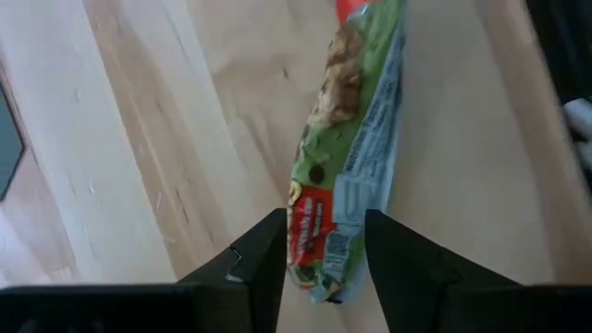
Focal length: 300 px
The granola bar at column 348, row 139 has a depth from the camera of 4.5in.
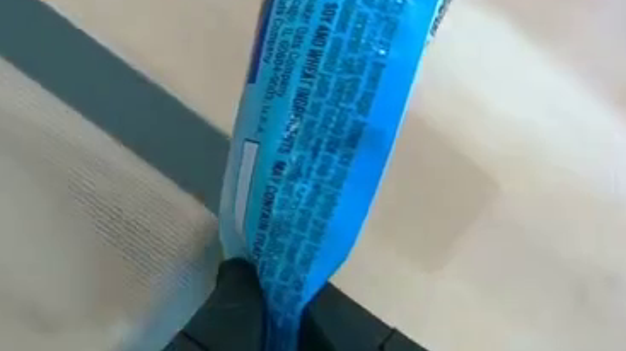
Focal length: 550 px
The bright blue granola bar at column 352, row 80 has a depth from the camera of 3.5in.
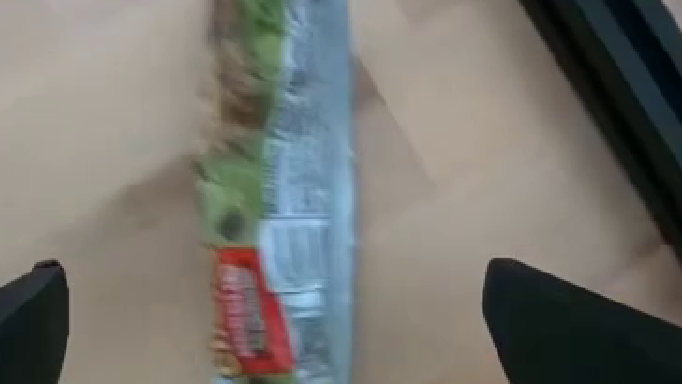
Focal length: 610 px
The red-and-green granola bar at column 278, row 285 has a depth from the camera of 5.9in.
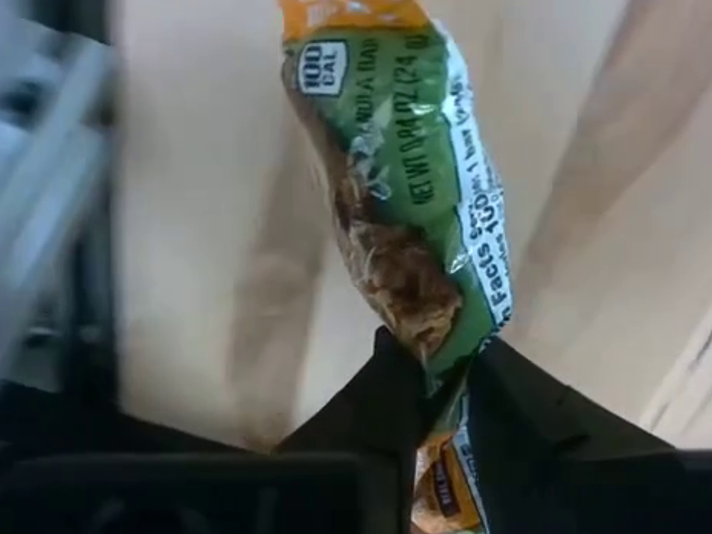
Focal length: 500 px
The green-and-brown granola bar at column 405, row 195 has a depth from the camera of 3.1in.
